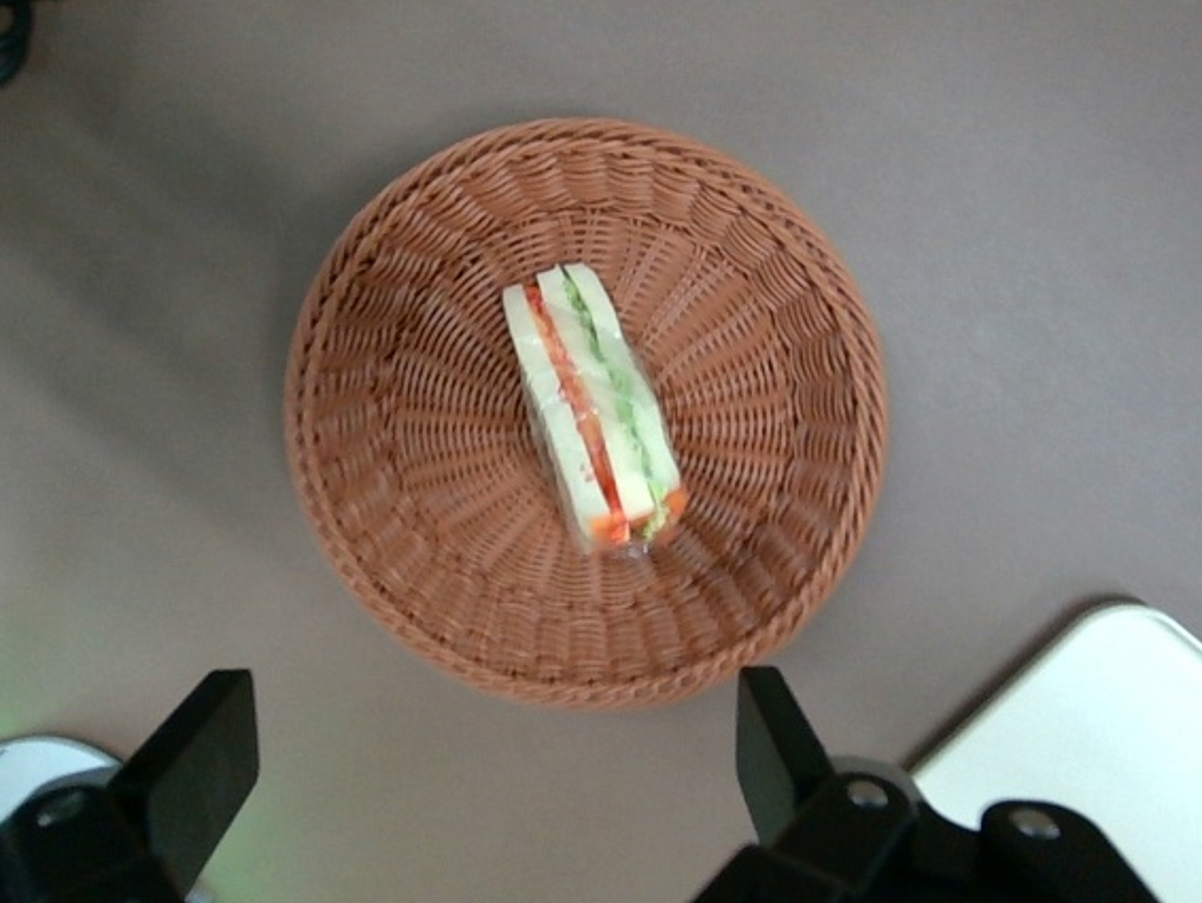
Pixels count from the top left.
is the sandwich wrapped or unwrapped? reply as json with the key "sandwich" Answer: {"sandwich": "wrapped"}
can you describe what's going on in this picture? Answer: a round brown wicker basket sits on a plain grey surface with a single sandwich lying in it. black gripper fingers reach in from the bottom, and parts of a pale flat object and a whitish rounded object show at the lower corners.
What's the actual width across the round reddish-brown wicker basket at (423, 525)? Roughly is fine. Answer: Approx. 29 cm.
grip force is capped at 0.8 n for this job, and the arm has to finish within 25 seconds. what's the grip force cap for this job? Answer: 0.8 n
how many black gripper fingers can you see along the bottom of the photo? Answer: there are two black gripper fingers.
